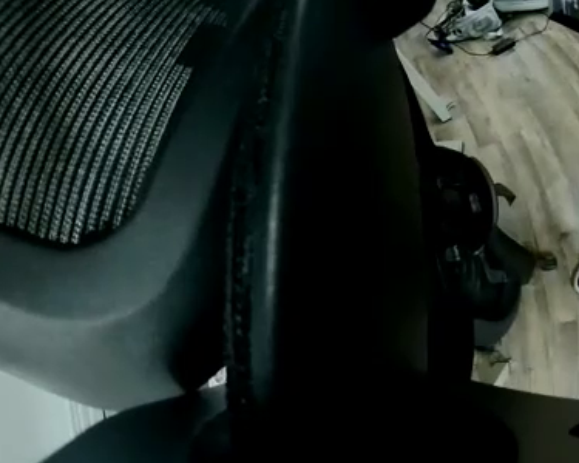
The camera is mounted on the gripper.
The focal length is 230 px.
does the spot at pixel <502, 98> exceed 1600 mm in distance from the camera
(1) No (2) Yes
1
Give me the depth of the spot at pixel <521, 361>.
(1) 234 mm (2) 2389 mm (3) 508 mm (4) 1101 mm
3
The spot at pixel <473, 74> and the spot at pixel <521, 361>: distance?
(1) 782 mm (2) 1394 mm
2
Let me know whether the spot at pixel <485, 119> is farther from the camera than 400 mm.
(1) Yes (2) No
1
Guess how far the spot at pixel <459, 195> is from the lens.
(1) 246 mm (2) 173 mm (3) 350 mm (4) 499 mm
1
What's the z-distance of the spot at pixel <473, 74> from the camera?
(1) 864 mm (2) 1475 mm
1
